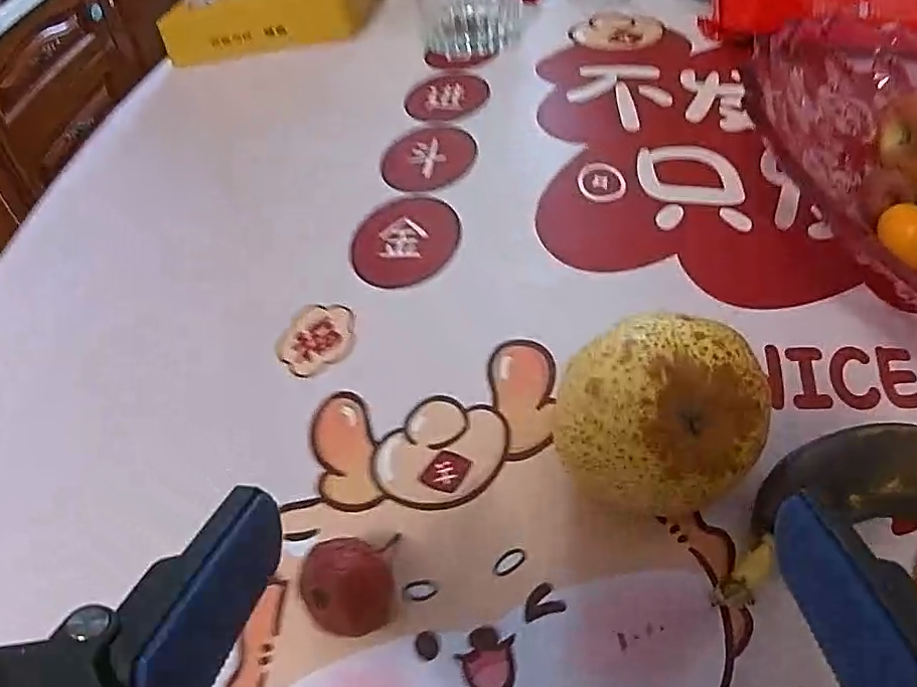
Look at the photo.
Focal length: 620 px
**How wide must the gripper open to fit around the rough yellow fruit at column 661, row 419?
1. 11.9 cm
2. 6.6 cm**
2. 6.6 cm

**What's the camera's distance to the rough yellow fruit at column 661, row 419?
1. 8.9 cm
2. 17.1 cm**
2. 17.1 cm

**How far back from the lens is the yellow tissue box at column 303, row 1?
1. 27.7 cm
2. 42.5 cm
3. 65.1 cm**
2. 42.5 cm

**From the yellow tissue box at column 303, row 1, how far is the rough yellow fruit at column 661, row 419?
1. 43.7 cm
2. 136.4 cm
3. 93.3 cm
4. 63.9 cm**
1. 43.7 cm

